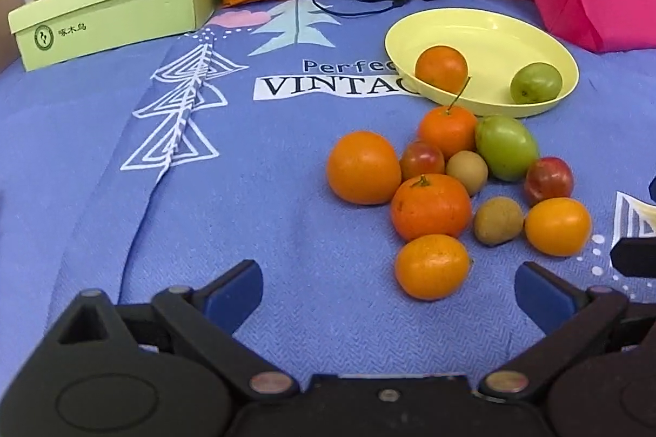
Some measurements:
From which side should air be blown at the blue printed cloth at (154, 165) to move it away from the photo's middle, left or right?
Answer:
Right.
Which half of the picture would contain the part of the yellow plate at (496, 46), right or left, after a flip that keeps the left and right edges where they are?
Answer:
Right.
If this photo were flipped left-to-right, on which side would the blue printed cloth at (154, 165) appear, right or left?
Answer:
Right.
